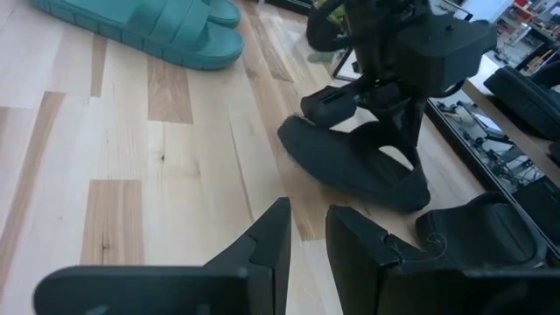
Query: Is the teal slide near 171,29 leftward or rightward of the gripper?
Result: left
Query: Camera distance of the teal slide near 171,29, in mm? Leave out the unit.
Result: 335
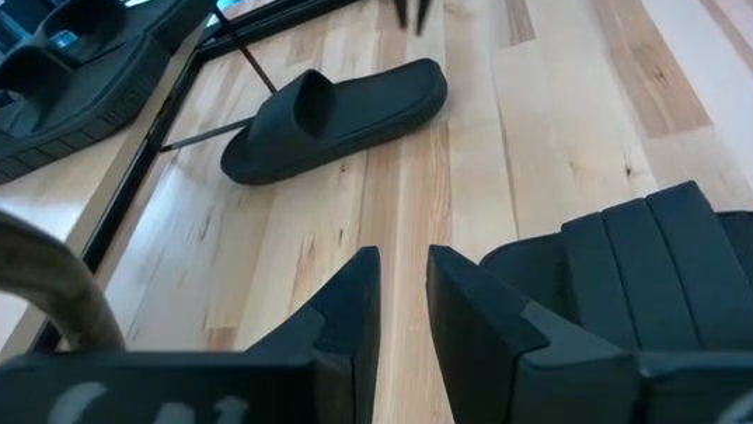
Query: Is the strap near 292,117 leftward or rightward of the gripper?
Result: left
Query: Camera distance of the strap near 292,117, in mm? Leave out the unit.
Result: 424
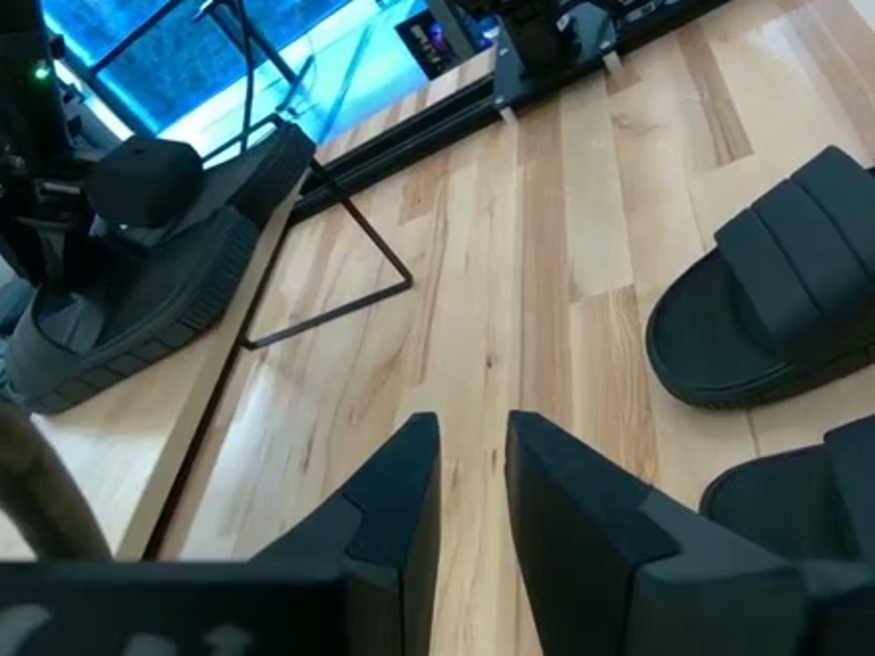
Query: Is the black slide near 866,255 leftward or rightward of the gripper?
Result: right
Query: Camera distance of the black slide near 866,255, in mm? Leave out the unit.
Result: 259
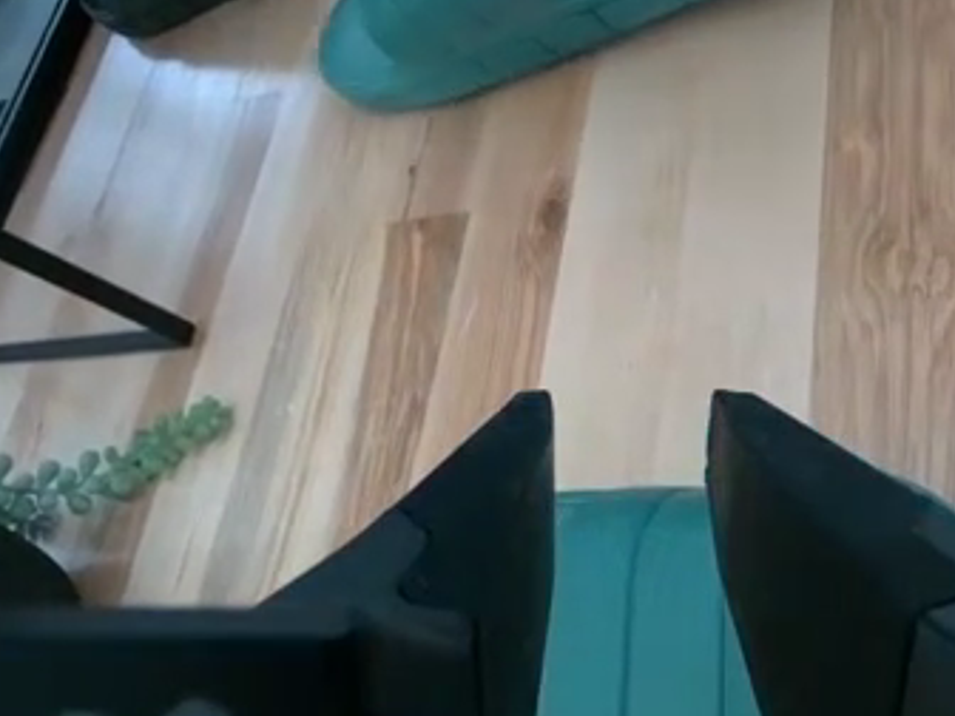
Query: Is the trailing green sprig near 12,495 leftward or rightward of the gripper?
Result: left
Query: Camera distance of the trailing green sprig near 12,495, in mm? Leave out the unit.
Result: 361
